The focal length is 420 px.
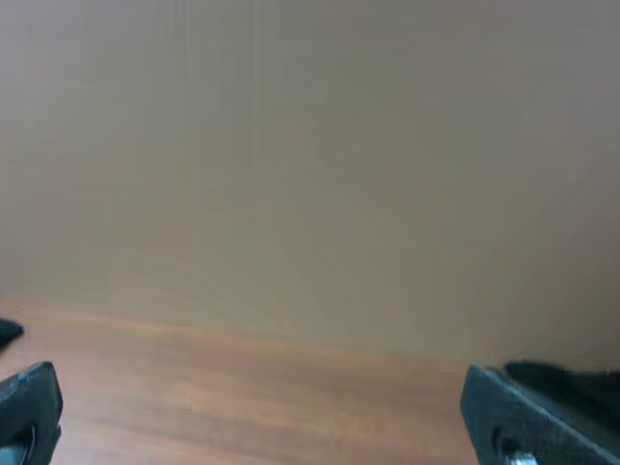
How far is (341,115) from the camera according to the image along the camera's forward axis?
52.7 centimetres

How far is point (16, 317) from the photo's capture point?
2.356 ft

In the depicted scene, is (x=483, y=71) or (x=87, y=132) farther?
(x=87, y=132)

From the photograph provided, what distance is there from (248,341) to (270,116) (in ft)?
1.147

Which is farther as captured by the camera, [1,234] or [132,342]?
[1,234]

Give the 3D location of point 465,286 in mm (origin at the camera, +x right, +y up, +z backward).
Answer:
(208, -72, -585)

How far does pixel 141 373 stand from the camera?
583mm

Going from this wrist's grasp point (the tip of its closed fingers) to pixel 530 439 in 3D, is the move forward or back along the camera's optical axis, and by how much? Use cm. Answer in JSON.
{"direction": "back", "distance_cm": 1.7}

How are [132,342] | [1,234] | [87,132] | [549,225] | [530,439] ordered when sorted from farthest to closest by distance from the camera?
[1,234], [132,342], [87,132], [549,225], [530,439]

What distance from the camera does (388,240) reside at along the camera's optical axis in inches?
22.83

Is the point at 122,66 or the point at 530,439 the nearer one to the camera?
the point at 530,439

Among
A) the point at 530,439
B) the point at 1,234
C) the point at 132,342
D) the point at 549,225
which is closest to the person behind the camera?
the point at 530,439

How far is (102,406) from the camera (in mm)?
522

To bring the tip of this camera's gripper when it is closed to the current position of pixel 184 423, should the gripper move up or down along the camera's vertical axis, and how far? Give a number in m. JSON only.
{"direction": "down", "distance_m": 0.200}

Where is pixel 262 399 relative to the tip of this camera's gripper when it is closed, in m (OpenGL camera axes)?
(-0.053, -0.184, -0.450)

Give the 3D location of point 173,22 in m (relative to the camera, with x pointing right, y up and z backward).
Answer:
(-0.174, 0.268, -0.518)

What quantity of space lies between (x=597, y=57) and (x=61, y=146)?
703 millimetres

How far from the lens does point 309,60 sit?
0.509 metres

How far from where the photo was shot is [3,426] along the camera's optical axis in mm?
69

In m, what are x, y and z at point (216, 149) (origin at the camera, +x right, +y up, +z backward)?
(-0.131, 0.116, -0.574)

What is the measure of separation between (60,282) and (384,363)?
0.583 m

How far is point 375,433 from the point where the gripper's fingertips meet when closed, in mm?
460

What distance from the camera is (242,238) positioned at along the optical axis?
0.620 m

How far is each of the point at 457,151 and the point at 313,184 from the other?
18.2cm

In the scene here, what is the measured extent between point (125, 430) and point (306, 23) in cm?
53.4

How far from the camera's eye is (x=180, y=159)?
0.589 meters

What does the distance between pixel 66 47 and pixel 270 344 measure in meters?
0.528
